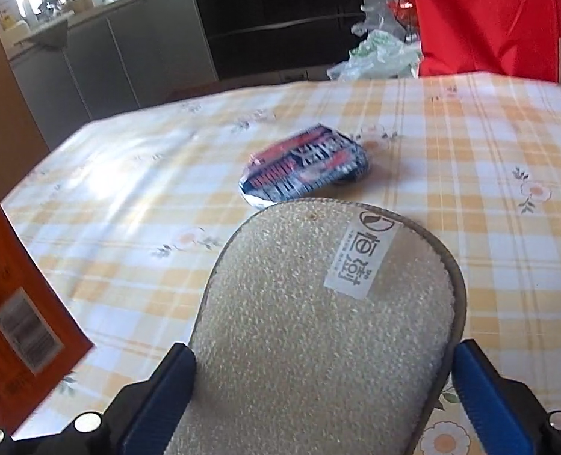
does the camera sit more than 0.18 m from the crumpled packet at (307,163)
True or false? True
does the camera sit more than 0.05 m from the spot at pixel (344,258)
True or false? True
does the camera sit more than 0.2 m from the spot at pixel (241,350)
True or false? False
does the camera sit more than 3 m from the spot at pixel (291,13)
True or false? False
